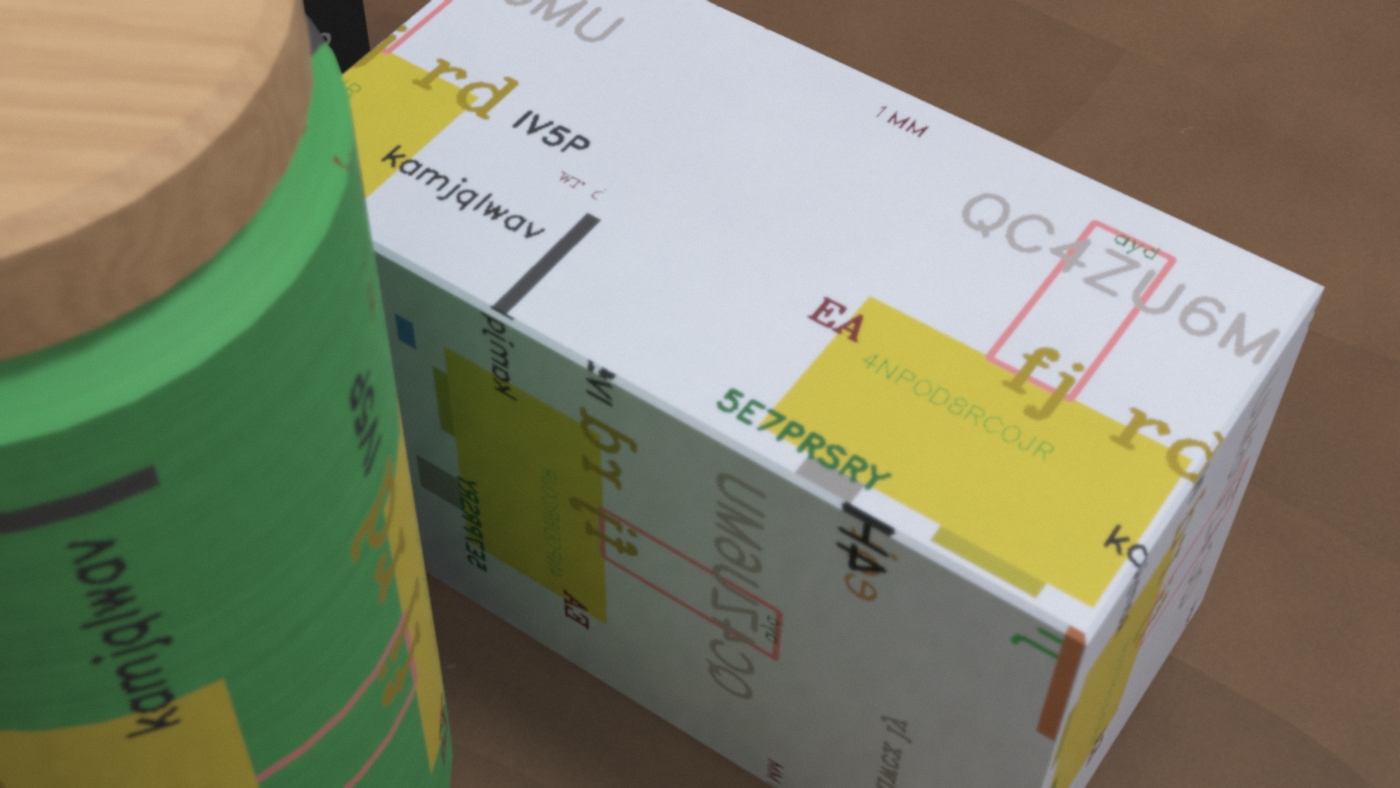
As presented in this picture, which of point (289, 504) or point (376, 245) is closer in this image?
point (289, 504)

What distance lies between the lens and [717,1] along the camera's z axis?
393 millimetres

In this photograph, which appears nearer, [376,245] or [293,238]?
[293,238]

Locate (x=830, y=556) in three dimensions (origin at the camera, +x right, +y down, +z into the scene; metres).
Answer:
(0.015, 0.019, 0.234)

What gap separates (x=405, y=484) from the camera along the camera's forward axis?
0.227 m

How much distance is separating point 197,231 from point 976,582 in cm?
9.7

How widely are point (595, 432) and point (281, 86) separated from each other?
86 millimetres

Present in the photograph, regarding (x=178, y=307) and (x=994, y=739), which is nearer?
(x=178, y=307)

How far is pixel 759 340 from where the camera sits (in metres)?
0.241

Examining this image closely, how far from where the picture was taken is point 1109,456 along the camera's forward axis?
231 millimetres

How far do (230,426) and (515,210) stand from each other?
0.082 m

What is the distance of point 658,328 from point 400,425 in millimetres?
35

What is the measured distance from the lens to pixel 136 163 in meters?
0.157

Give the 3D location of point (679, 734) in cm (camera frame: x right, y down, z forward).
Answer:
(-0.3, 5.0, 29.0)

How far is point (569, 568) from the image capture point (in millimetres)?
276

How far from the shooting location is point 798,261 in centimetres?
24.9

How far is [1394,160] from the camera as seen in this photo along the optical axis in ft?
1.207
